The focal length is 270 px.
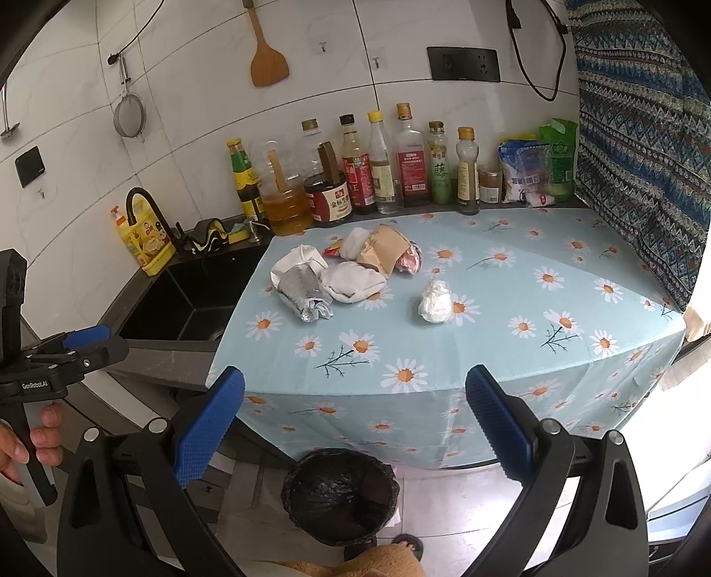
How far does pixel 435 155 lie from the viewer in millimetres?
548

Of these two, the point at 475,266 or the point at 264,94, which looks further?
the point at 264,94

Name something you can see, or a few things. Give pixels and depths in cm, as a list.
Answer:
- bench (511, 355): 30.0 cm

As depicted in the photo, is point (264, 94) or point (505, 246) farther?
point (264, 94)

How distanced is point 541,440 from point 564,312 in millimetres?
370

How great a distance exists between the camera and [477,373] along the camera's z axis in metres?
0.100

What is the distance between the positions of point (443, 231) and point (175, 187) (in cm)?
79.5

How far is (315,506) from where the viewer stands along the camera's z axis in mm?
526

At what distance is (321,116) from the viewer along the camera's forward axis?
0.550m

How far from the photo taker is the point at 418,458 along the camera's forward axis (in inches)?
20.58

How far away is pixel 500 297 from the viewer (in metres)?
0.375

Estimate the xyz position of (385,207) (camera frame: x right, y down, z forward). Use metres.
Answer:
(0.080, -0.205, 0.621)

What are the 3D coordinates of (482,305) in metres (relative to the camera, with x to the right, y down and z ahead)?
(0.192, 0.016, 0.371)

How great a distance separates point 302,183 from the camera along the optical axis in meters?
0.607

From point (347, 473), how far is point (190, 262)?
73.3 cm

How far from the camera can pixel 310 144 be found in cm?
52.7

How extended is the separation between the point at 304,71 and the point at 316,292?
526 millimetres
